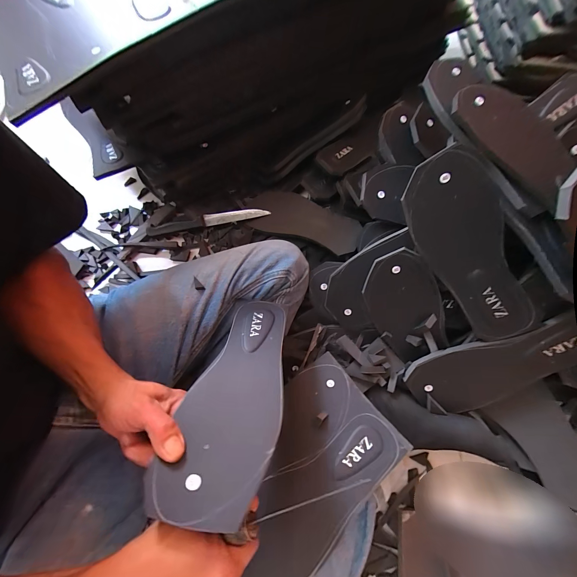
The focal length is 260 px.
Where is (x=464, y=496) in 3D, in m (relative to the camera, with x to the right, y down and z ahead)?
(0.265, 0.313, 0.394)

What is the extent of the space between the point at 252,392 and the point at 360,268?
237 millimetres

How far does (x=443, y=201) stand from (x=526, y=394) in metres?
0.330

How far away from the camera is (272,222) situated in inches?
21.71

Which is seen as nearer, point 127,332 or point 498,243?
point 498,243

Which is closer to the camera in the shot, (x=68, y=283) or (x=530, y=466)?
(x=68, y=283)

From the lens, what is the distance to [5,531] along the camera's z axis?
0.275 meters

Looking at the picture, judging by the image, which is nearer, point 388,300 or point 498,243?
point 498,243

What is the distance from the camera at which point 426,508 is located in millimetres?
392

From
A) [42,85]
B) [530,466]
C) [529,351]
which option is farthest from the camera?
[530,466]

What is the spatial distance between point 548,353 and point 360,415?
262 mm

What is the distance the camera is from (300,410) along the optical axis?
38.7 centimetres

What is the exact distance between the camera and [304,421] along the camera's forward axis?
378mm

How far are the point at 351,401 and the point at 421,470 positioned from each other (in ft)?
0.570

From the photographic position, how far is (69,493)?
291 mm

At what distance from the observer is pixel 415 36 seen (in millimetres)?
606

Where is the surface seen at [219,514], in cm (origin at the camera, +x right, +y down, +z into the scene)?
(-5.3, 17.4, 20.2)

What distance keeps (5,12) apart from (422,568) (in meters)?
0.996

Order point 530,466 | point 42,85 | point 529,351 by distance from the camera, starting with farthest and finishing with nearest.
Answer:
1. point 530,466
2. point 529,351
3. point 42,85

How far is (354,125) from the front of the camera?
0.535 meters

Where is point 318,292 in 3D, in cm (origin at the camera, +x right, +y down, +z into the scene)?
(5.2, 0.7, 44.9)

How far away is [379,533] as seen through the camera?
1.281 ft

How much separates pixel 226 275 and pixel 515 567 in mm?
566
